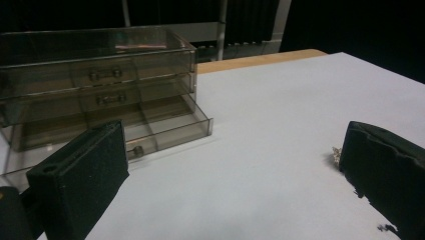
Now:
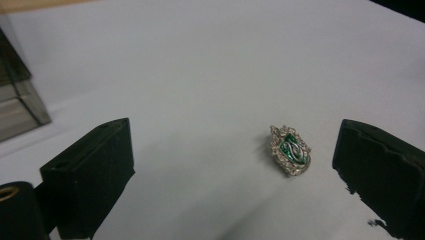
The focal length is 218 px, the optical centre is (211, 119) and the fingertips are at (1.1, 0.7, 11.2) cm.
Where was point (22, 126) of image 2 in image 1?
[196, 135]
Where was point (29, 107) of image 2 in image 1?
[202, 126]
